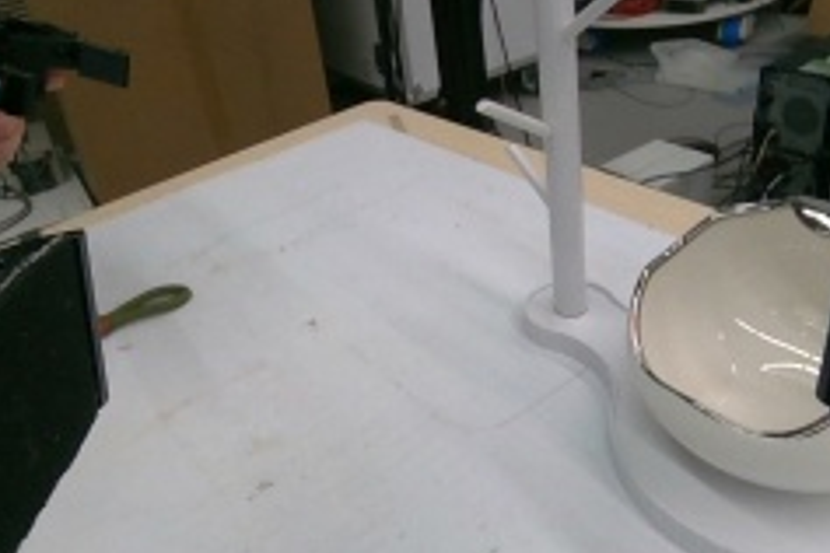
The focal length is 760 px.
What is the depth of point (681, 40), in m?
3.140
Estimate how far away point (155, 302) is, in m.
0.581
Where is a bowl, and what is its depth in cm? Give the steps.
Location: (740, 348)
Endpoints: (728, 213), (765, 487)
Span in pixels = √((765 - 728)² + (487 - 213)²) = 276 px
True span ≈ 13.0 cm
Depth = focal length · true span / span in pixels = 760 · 13.0 / 276 = 35.8 cm
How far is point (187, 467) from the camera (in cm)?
42.7
